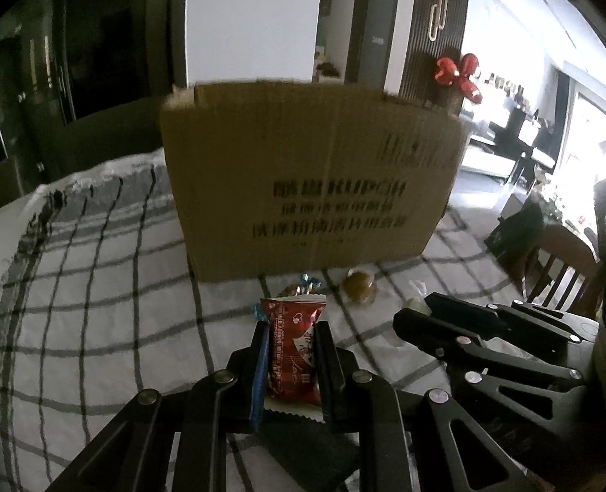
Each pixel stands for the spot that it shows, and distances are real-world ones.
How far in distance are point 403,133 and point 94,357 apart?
0.292 m

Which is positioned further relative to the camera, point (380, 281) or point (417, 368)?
point (380, 281)

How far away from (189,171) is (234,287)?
0.364ft

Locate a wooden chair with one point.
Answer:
(563, 265)

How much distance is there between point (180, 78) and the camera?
0.863 m

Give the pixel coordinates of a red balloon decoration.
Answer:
(460, 72)

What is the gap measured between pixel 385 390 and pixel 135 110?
0.623 metres

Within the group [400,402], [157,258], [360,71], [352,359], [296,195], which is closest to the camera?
[400,402]

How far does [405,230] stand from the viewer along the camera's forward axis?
0.219 m

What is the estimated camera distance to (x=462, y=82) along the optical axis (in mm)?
1623

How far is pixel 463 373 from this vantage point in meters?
0.076

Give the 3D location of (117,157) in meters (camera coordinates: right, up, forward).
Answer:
(-0.399, 0.202, 0.422)

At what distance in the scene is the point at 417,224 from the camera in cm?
21.8

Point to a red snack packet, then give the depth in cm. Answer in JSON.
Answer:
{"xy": [295, 347], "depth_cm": 10.5}

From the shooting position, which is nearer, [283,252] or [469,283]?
[283,252]

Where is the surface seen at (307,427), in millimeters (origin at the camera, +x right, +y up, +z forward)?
(4, -113, 130)

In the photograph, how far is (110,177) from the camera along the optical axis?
34.5cm

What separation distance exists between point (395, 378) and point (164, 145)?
0.223 meters

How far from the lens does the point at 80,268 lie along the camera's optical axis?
0.204 m

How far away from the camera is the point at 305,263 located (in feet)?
0.726
